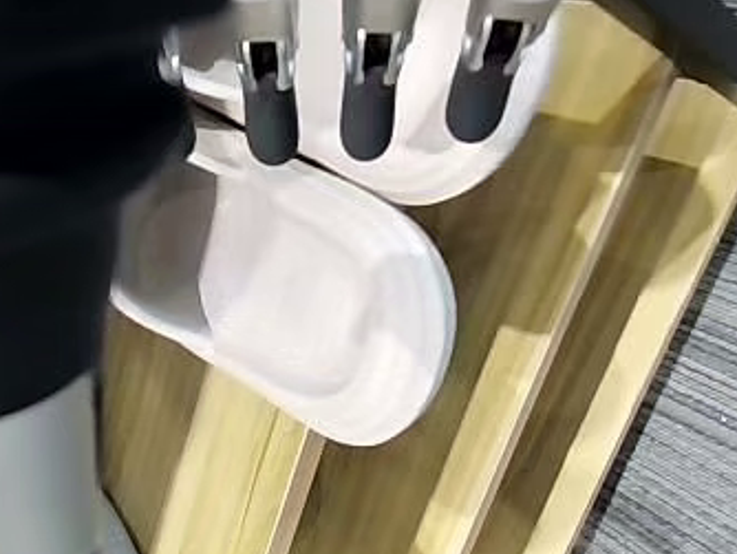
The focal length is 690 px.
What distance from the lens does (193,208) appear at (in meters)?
0.322

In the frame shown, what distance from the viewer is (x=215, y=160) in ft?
1.020

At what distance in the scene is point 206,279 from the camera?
323mm

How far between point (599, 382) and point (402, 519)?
0.703ft

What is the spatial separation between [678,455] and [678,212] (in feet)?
0.739

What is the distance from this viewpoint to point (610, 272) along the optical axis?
599 millimetres

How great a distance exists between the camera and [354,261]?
27.1 centimetres

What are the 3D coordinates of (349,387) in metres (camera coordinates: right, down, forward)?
(-0.007, 0.043, 0.272)

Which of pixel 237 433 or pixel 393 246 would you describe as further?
pixel 237 433

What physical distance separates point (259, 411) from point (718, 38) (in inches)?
11.21

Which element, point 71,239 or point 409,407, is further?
point 409,407

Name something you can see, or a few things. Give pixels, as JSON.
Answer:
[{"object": "grey slipper", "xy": [303, 296]}]

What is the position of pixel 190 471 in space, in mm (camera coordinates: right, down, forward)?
(-98, 108, 372)

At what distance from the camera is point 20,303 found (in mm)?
56

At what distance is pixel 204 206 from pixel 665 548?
0.553 meters

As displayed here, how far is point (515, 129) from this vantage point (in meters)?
0.234

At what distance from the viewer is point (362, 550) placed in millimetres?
508

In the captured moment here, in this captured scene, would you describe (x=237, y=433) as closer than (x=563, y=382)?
Yes
